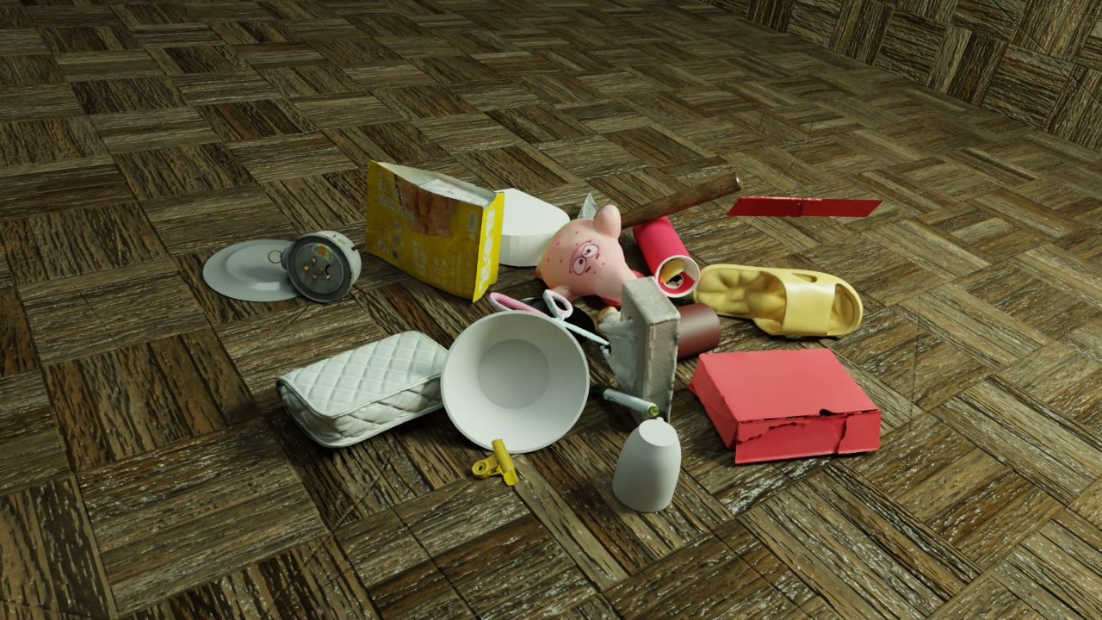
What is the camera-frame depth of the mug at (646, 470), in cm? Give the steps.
Edges: (661, 417), (636, 511)
Real span across the line of sight ≈ 11.2 cm
Span in the image = sqrt((661 - 636)^2 + (511 - 417)^2) = 97 px
Focal length ≈ 790 px
Depth = focal length * real span / span in the image = 790 * 11.2 / 97 = 91.2 cm
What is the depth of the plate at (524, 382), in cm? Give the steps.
Edges: (440, 381), (589, 381)
Real span across the line of sight ≈ 17.8 cm
Span in the image = 589 - 440 = 149 px
Depth = focal length * real span / span in the image = 790 * 17.8 / 149 = 94.4 cm
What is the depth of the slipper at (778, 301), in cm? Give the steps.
Edges: (694, 295), (863, 307)
Real span across the line of sight ≈ 26.2 cm
Span in the image = sqrt((863 - 694)^2 + (307 - 295)^2) = 169 px
Depth = focal length * real span / span in the image = 790 * 26.2 / 169 = 122.5 cm
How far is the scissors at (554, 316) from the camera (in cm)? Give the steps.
Edges: (487, 300), (609, 342)
Real span across the line of sight ≈ 17.4 cm
Span in the image = sqrt((609 - 487)^2 + (342 - 300)^2) = 129 px
Depth = focal length * real span / span in the image = 790 * 17.4 / 129 = 106.6 cm
